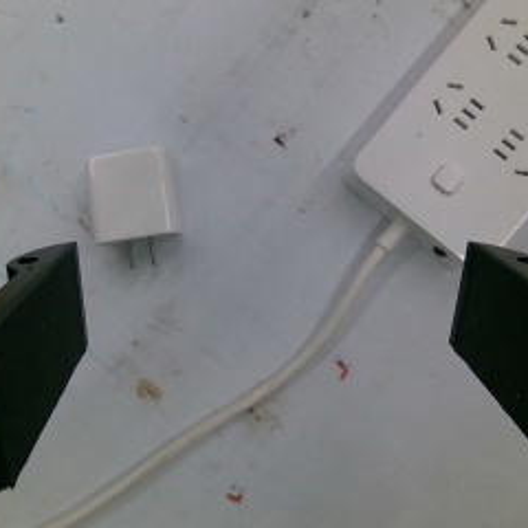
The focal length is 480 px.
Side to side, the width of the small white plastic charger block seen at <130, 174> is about 0.045 meters.
